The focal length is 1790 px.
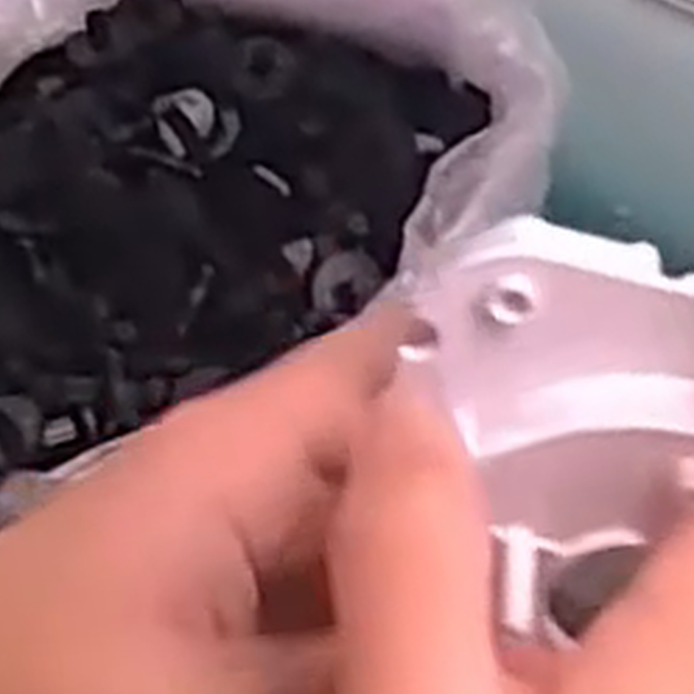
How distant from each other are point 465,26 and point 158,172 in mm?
91

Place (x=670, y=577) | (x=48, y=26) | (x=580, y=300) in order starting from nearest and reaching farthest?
(x=670, y=577) → (x=580, y=300) → (x=48, y=26)

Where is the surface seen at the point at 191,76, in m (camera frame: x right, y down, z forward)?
(-0.042, -0.073, 0.480)

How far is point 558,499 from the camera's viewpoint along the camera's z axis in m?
0.246

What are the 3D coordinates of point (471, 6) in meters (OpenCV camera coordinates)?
(0.033, -0.091, 0.473)

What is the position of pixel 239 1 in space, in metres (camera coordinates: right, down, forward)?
(-0.029, -0.094, 0.484)

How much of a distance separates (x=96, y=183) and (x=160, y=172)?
0.69 inches

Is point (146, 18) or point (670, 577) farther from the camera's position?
point (146, 18)

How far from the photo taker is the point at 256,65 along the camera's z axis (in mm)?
483

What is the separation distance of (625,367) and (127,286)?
0.230 metres

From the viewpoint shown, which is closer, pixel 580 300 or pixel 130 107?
pixel 580 300

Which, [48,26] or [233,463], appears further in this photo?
[48,26]

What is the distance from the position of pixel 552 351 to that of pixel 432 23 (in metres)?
0.249

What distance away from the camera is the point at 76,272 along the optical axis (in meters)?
0.459

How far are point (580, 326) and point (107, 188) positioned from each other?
24.4 cm

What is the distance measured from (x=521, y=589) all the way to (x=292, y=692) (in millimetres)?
35

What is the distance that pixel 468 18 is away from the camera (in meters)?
0.474

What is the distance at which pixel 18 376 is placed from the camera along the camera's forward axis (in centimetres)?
44.6

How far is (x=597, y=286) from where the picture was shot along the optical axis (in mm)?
239

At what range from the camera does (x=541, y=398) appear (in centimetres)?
24.9

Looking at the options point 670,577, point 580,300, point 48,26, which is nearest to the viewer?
point 670,577

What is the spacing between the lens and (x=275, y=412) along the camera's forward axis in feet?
0.853

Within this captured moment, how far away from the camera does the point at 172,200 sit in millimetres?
469
